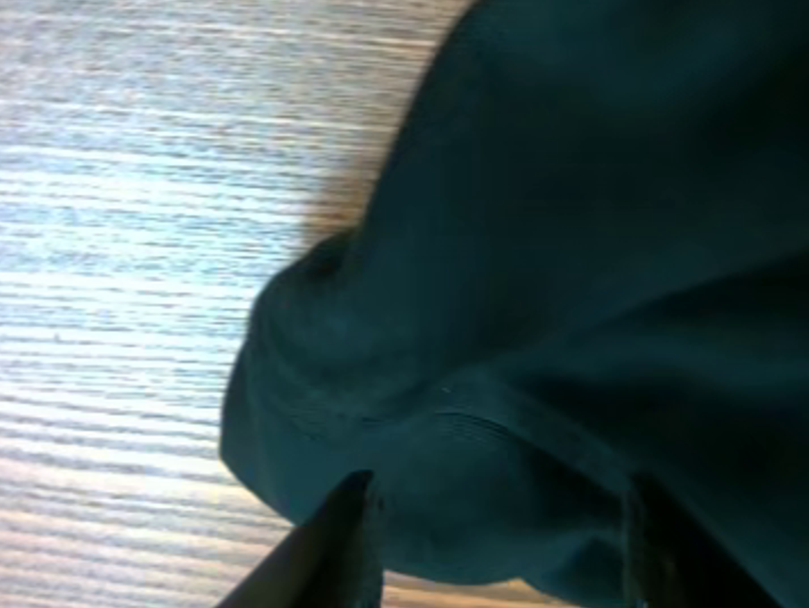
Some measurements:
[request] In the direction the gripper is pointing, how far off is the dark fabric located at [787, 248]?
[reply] Approx. 4.4 cm.
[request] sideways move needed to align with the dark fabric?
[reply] Just about 4.9 cm to the right.
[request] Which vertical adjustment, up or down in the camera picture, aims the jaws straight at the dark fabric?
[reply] Go up to aim at the dark fabric.
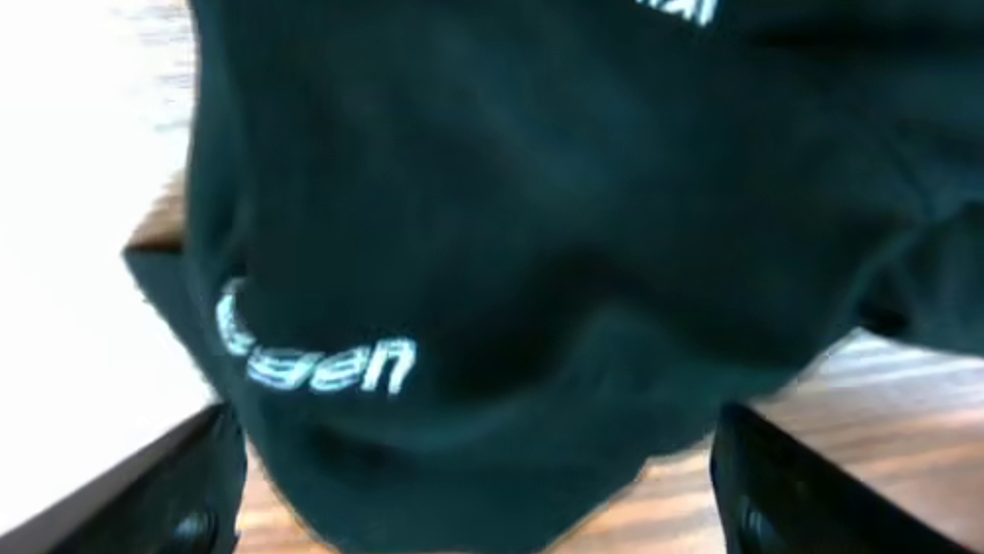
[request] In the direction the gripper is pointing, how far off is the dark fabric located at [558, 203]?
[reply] Approx. 7.9 cm.
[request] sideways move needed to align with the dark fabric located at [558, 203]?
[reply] Just about 2.0 cm to the right.
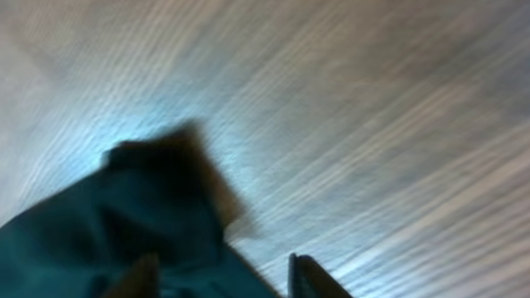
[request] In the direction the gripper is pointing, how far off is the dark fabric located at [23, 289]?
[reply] Approx. 12.8 cm.
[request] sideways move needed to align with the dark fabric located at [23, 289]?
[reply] Just about 15.7 cm to the left.
